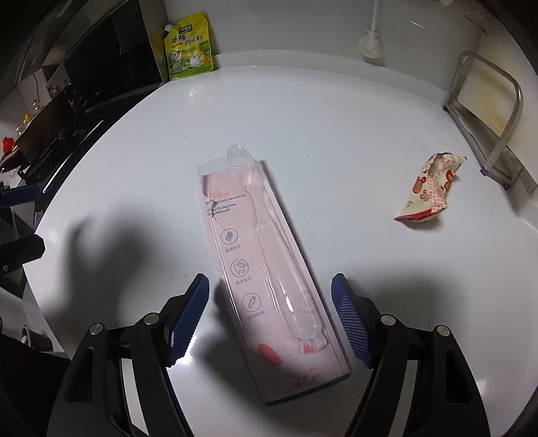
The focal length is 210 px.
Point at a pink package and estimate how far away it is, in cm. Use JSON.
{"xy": [292, 351], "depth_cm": 10.7}
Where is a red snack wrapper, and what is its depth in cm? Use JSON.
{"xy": [426, 201], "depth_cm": 11.9}
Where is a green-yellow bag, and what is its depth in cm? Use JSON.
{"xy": [198, 60], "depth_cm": 34.8}
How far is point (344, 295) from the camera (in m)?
0.094
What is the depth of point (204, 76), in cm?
36.1
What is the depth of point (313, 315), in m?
0.117
